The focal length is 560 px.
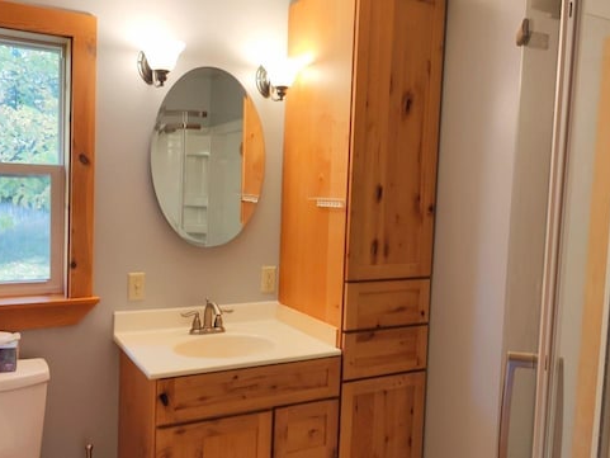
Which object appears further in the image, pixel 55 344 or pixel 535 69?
pixel 55 344

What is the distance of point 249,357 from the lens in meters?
2.05

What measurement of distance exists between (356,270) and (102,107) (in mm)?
1206

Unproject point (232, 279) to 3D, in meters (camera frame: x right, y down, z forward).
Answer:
(-0.33, 0.23, 2.52)

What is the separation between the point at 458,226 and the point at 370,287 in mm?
414

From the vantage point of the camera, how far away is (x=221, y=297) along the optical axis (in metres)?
2.50

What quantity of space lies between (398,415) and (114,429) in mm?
1185

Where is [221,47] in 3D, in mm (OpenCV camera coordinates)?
(-367, -794, 2414)

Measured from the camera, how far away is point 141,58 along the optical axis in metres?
2.23

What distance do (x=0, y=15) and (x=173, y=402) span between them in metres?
1.52

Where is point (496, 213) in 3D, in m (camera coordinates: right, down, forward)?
(0.68, -0.05, 2.03)

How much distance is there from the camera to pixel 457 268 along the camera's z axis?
2215 millimetres

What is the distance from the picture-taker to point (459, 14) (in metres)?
2.21

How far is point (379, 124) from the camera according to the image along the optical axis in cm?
219

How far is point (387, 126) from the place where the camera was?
7.23 feet

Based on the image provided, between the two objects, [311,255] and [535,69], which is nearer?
[535,69]

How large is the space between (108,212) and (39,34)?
28.6 inches

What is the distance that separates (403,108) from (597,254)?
1199 mm

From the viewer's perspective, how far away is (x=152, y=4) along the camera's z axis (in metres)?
2.25

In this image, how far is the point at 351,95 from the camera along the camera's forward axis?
7.03 ft
